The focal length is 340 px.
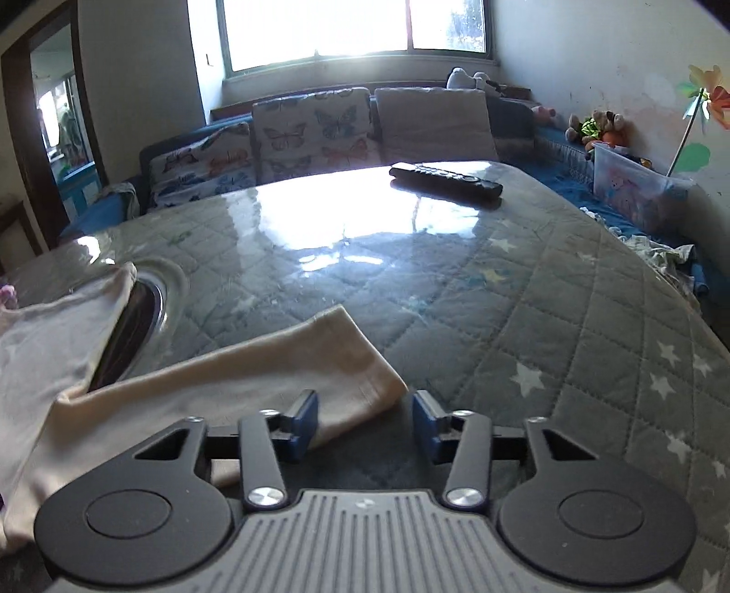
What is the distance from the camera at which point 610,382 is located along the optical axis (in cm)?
17.0

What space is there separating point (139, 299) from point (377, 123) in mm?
1607

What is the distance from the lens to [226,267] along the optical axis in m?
0.314

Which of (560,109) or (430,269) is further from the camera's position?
(560,109)

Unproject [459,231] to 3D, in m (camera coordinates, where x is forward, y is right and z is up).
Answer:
(0.325, 0.095, 0.086)

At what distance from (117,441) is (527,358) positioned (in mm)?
264

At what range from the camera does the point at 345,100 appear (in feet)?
4.684

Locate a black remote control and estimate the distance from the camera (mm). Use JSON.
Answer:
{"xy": [445, 183], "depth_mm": 412}

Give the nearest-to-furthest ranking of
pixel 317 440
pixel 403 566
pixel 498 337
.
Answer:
pixel 403 566 < pixel 317 440 < pixel 498 337

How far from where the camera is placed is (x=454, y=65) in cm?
197.2

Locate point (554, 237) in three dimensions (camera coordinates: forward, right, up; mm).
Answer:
(310, 199, 84)

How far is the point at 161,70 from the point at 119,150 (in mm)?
571

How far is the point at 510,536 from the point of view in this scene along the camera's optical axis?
4.4 cm

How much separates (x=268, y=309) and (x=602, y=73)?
1916 mm

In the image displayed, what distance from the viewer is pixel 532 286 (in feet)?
0.819

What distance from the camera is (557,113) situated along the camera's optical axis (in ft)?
5.023

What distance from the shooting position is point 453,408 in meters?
0.174

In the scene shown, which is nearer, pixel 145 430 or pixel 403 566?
pixel 403 566
